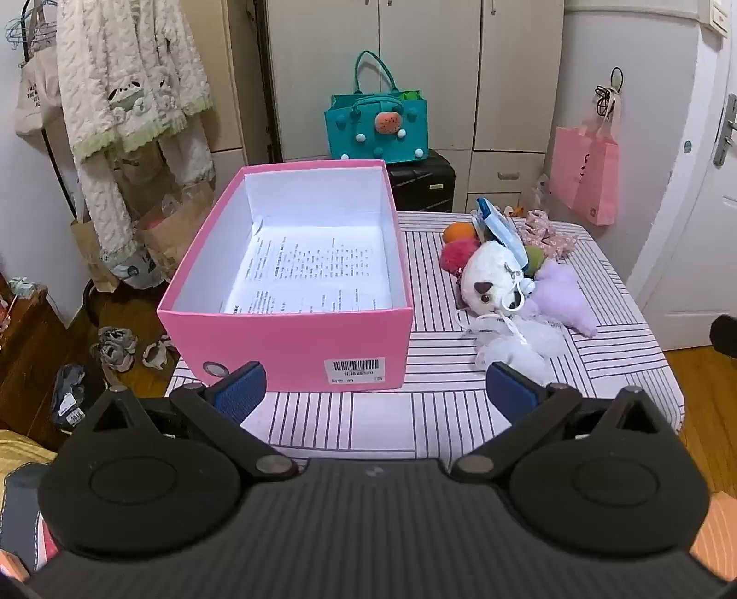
For the purple plush at (562, 295) and the open pink box at (285, 345), which is farther from the camera? Use a full sentence.

Of the purple plush at (562, 295) and the open pink box at (285, 345), the camera is farther from the purple plush.

distance camera the white plush dog at (488, 276)
Use a full sentence.

The distance from the camera to the white plush dog at (488, 276) is 13.7 in.

Between point (544, 142) and the striped table at (368, 424), which is at greater depth? Use a full sentence.

In terms of distance to the camera, between point (544, 142) and the striped table at (368, 424) the larger belongs to point (544, 142).

